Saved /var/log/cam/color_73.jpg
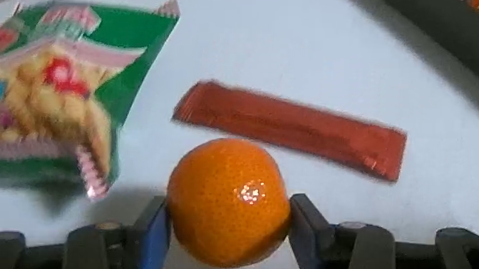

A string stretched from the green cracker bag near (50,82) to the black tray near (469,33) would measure 24.3 cm.
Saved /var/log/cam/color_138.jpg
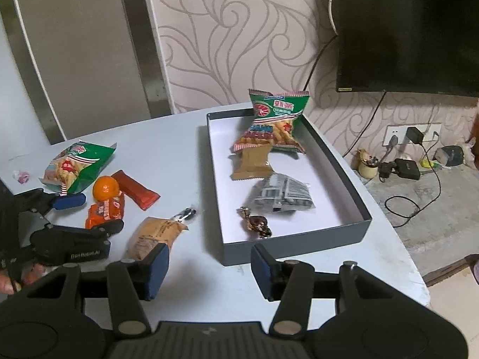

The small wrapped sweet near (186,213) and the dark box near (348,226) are 19.9 cm apart.
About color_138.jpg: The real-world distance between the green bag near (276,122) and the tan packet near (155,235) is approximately 24.7 cm.
